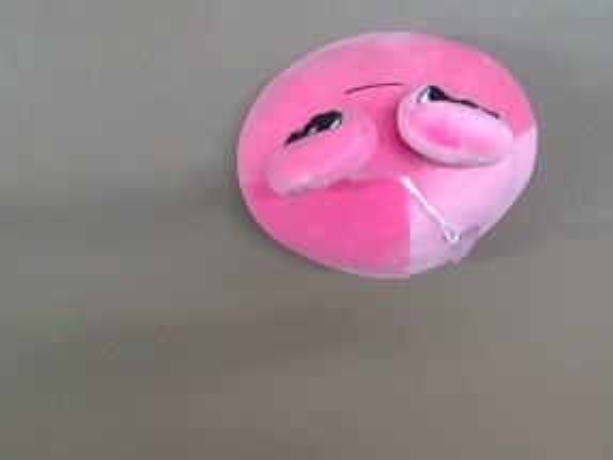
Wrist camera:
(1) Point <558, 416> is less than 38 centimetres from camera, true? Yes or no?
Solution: No.
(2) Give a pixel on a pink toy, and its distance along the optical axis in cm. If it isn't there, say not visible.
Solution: <389, 155>, 45.0 centimetres
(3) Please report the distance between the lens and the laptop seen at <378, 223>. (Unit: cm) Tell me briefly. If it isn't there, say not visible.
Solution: not visible
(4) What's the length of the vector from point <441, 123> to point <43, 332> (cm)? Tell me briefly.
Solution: That's roughly 39.0 centimetres.
